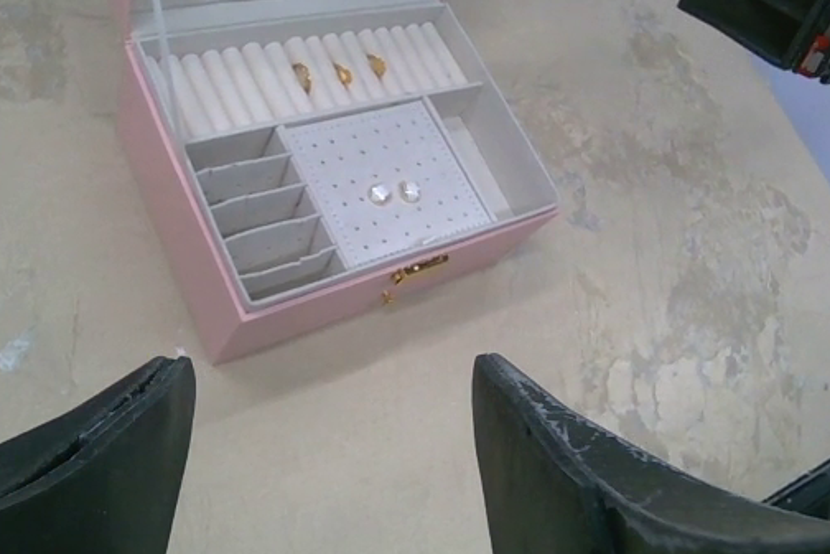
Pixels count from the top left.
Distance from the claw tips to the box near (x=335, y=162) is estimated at 27.4 cm.
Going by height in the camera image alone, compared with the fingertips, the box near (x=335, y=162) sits higher.
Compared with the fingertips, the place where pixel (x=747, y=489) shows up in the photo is lower.
